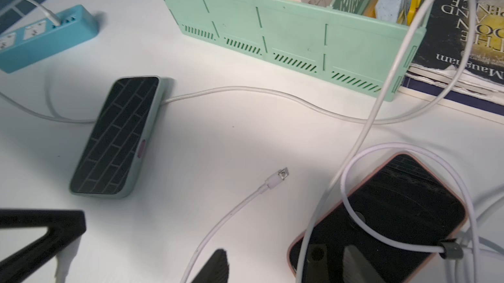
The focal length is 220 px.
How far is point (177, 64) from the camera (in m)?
0.328
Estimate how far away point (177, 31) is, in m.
0.364
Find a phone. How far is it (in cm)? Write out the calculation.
Pixel: (109, 164)
Endpoints: (96, 196), (145, 76)
Size in pixels = sqrt((145 - 96)^2 + (196 - 76)^2) = 130 px
Real size: about 14.9 cm
Distance = focal length * real size / size in pixels = 220 * 14.9 / 130 = 25.2 cm
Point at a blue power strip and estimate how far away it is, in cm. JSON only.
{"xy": [29, 44], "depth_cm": 34.9}
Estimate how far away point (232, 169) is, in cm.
24.1
